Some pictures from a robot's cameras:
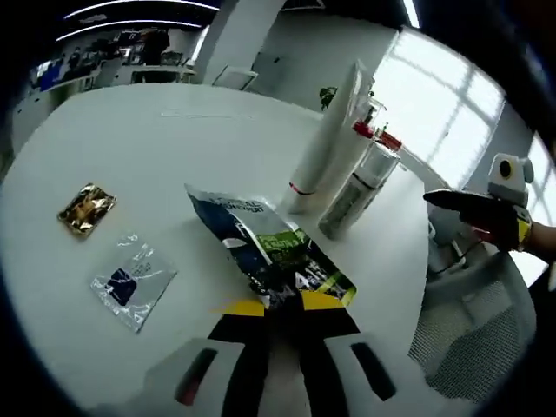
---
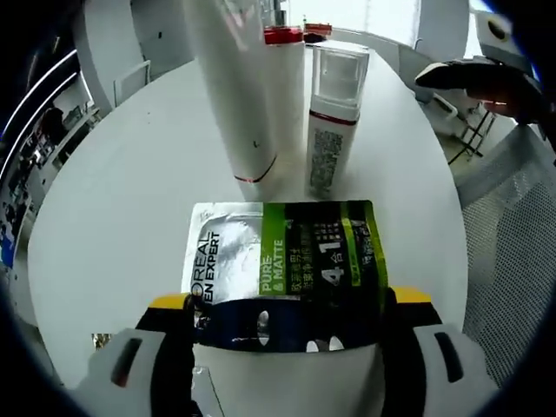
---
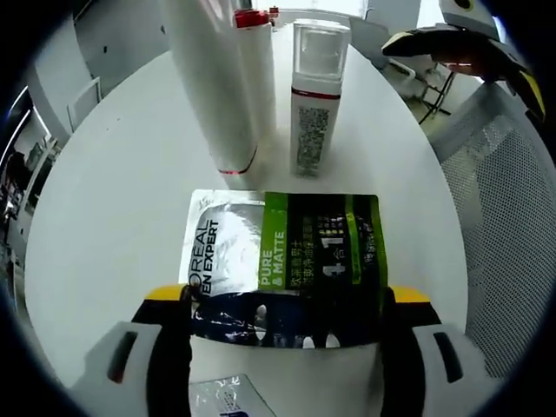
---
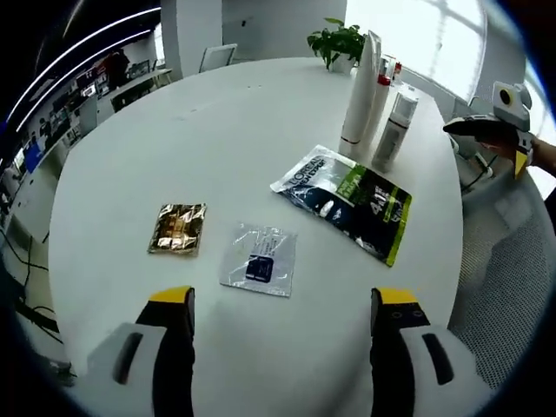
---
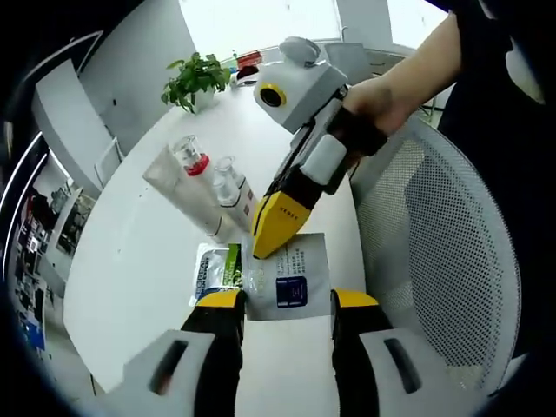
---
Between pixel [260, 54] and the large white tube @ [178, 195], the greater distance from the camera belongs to pixel [260, 54].
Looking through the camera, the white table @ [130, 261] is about thirty-three centimetres away.
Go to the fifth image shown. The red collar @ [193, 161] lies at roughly twenty-four centimetres from the camera.
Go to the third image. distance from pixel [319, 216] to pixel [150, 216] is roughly sixteen centimetres
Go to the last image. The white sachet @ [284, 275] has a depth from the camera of thirteen centimetres.
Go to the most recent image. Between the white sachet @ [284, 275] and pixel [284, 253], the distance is two centimetres.
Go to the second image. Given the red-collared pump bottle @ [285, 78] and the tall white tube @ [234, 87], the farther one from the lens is the red-collared pump bottle.
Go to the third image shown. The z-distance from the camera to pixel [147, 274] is twelve centimetres.
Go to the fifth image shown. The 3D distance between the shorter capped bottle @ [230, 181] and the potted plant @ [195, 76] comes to eighty centimetres.
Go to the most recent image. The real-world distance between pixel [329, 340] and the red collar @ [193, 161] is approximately thirty-one centimetres.
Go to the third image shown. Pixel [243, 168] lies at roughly thirteen centimetres from the camera.
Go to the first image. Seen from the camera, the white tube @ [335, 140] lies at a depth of seventeen centimetres.
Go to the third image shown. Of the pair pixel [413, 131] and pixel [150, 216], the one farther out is pixel [413, 131].
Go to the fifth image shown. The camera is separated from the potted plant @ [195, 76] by sixty-five centimetres.
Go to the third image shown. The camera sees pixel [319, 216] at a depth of fourteen centimetres.
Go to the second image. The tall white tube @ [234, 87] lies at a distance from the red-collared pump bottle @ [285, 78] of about five centimetres.
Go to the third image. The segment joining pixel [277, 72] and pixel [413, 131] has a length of twenty-six centimetres.
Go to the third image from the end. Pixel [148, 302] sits seven centimetres from the camera.
